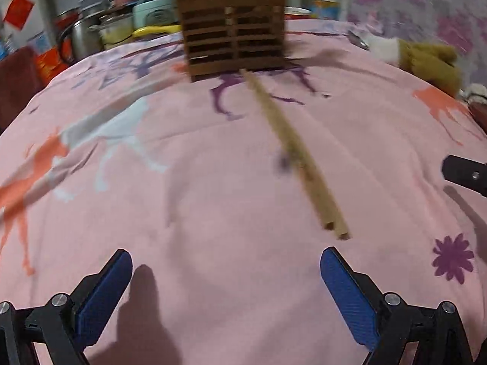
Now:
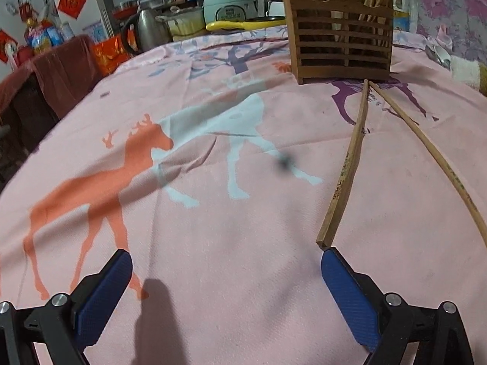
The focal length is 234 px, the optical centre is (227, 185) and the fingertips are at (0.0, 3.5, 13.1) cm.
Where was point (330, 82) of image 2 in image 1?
[219, 76]
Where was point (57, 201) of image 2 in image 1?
out of view
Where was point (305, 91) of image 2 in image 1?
[189, 88]
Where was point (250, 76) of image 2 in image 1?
[147, 80]
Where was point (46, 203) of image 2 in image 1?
out of view
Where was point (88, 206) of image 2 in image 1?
[4, 209]
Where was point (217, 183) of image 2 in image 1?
[90, 180]
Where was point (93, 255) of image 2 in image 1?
[7, 248]
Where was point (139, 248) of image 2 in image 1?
[34, 239]
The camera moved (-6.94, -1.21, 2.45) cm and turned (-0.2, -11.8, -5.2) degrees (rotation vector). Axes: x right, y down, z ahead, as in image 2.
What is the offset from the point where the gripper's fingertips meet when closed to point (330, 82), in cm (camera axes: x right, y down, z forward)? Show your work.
Match in image 1: (219, 76)
Lens distortion: too large to triangulate
Depth by eye ~ 25.4 cm
Right of the camera ~ 13.0 cm
Down from the camera ~ -13.0 cm
Offset = (right, down, depth) - fingertips = (13.0, -13.0, 25.4) - (0.0, 3.5, 13.1) = (13.0, -16.5, 12.3) cm
Between the fingers? no
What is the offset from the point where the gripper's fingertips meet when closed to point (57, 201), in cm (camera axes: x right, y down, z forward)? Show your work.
Match in image 1: out of view, so can't triangulate
Depth by eye ~ 17.7 cm
Right of the camera ~ -15.9 cm
Down from the camera ~ 1.5 cm
Offset = (right, down, depth) - fingertips = (-15.9, 1.5, 17.7) - (0.0, 3.5, 13.1) = (-15.9, -2.0, 4.6) cm
Between the fingers? no
